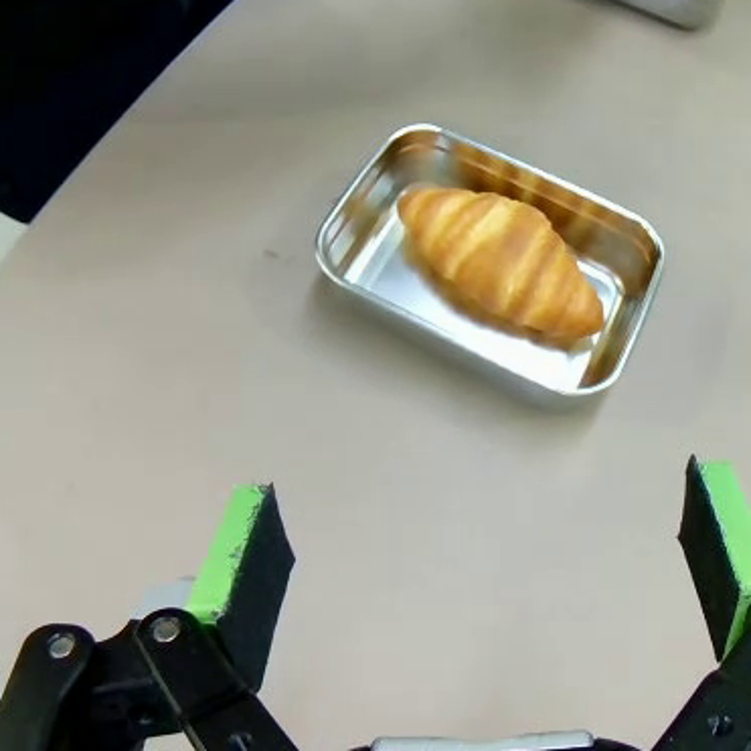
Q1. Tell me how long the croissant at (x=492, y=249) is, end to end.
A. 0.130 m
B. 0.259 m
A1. A.

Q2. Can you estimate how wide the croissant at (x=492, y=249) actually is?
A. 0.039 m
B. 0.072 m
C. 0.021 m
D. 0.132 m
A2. B.

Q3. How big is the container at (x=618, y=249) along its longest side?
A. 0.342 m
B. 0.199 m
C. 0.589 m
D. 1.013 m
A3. B.

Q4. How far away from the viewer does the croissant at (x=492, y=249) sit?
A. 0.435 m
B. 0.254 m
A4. A.

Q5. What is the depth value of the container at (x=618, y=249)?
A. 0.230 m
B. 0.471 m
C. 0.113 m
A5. B.

